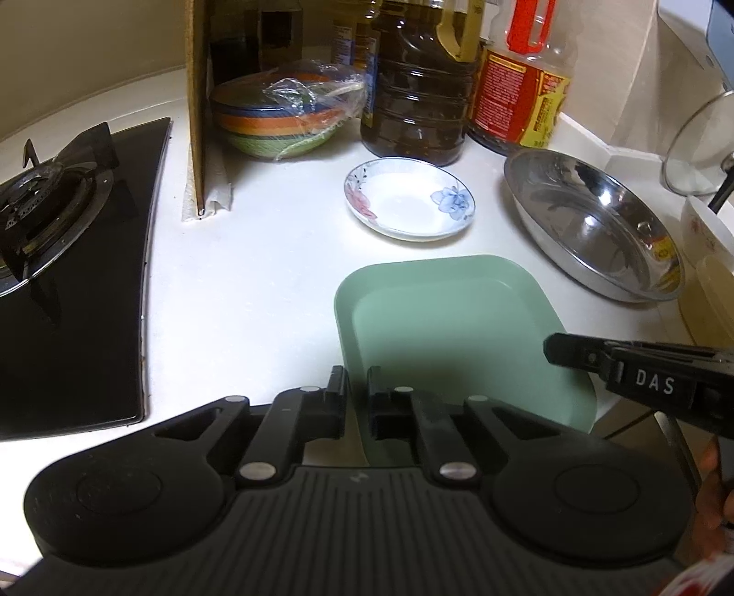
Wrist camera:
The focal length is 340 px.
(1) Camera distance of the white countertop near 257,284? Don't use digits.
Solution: Twenty-one centimetres
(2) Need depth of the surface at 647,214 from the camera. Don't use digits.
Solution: Twenty-seven centimetres
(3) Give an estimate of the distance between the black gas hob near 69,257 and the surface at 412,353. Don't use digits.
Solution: Twenty-eight centimetres
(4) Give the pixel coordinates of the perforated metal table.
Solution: Can't see any perforated metal table
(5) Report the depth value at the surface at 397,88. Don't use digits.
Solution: Twenty-six centimetres
